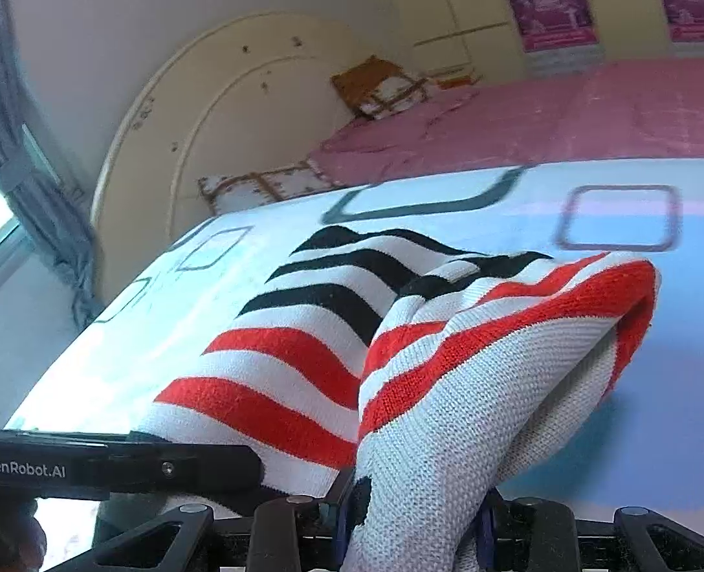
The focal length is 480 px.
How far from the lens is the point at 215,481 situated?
16.5 centimetres

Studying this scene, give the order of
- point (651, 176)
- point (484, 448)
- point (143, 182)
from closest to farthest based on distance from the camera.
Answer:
point (484, 448) < point (651, 176) < point (143, 182)

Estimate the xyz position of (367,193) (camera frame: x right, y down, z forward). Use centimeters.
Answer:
(1.8, -12.2, 63.7)

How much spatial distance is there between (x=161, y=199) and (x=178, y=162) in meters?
0.130

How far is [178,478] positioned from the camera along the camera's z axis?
0.158 m

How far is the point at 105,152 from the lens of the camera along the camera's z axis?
122.8cm

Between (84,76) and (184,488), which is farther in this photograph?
(84,76)

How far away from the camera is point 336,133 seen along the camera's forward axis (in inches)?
74.49

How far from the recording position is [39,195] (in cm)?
99.9

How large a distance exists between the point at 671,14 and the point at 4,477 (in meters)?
2.625

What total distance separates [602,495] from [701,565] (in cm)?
17.3

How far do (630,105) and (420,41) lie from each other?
1583mm

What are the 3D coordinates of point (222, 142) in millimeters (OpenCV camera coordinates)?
(-422, -469, 1486)

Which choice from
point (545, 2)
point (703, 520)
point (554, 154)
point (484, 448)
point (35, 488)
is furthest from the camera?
point (545, 2)

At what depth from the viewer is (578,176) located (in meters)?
0.454

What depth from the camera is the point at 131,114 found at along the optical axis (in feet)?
4.055

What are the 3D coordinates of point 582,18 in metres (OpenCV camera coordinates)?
(1.059, -1.378, 1.939)

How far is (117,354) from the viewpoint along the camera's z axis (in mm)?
588

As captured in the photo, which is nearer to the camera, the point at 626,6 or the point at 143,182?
the point at 143,182

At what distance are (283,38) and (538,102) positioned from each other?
97.1cm

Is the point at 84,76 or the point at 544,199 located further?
the point at 84,76

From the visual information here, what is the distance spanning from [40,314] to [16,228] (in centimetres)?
23.7

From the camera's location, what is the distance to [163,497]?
0.158 metres
